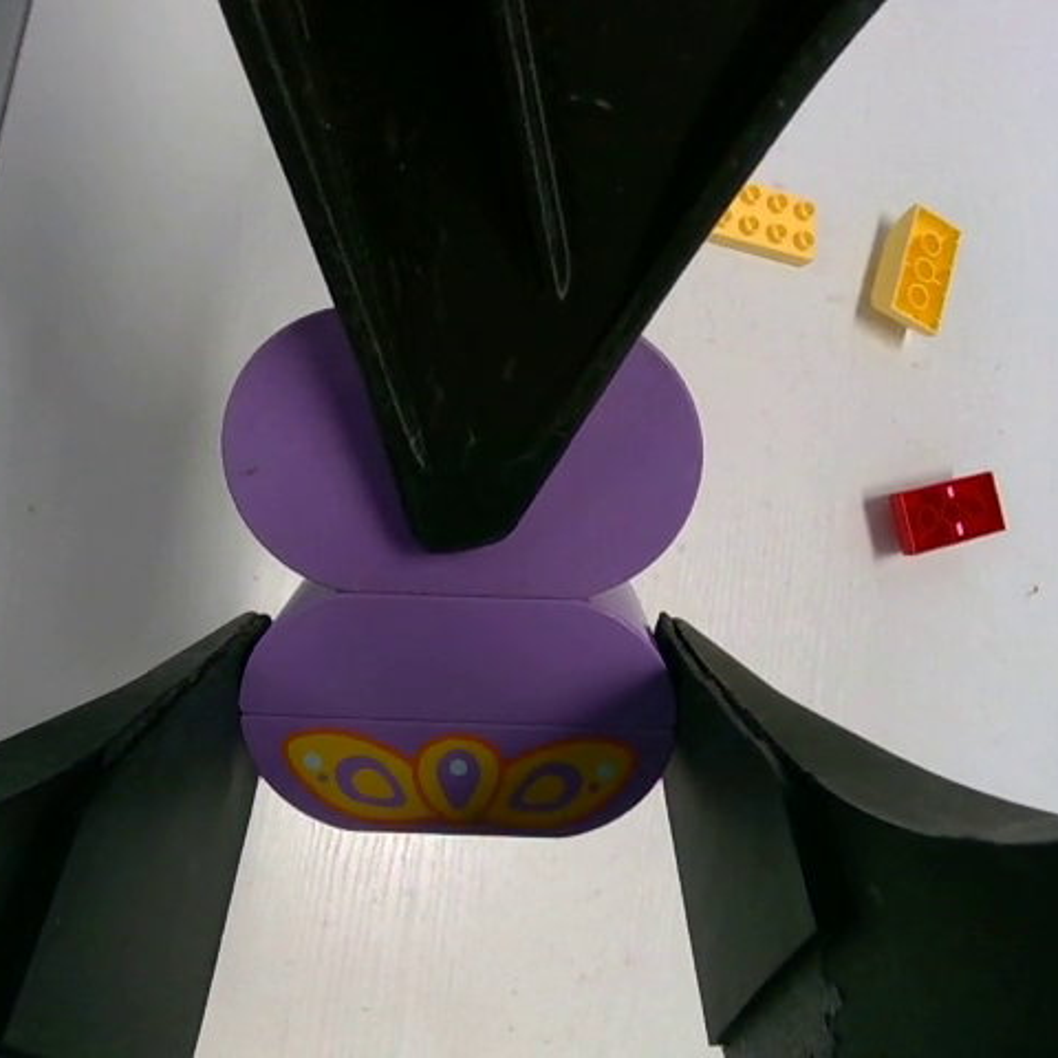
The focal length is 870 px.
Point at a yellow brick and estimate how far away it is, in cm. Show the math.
Pixel: (924, 241)
Opposite edges: (879, 259), (950, 276)
Size in the image = sqrt((950 - 879)^2 + (276 - 259)^2) = 73 px
Actual size ≈ 3.8 cm
Depth = focal length * actual size / size in the image = 870 * 3.8 / 73 = 45.3 cm
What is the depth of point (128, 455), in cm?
32.7
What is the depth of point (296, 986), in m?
0.326
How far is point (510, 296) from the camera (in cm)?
9.5
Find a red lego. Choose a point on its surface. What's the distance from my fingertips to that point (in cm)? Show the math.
Where the fingertips would meet: at (464, 638), depth ≈ 14.9 cm
Red lego: at (953, 512), depth ≈ 43.3 cm
Ahead = object depth - fingertip depth = 43.3 - 14.9 = 28.4 cm
Right of the fingertips ≈ 23.4 cm
Down from the fingertips ≈ -3.1 cm
Total distance = sqrt(ahead^2 + right^2 + down^2) = sqrt(28.4^2 + 23.4^2 + (-3.1)^2) = 36.9 cm
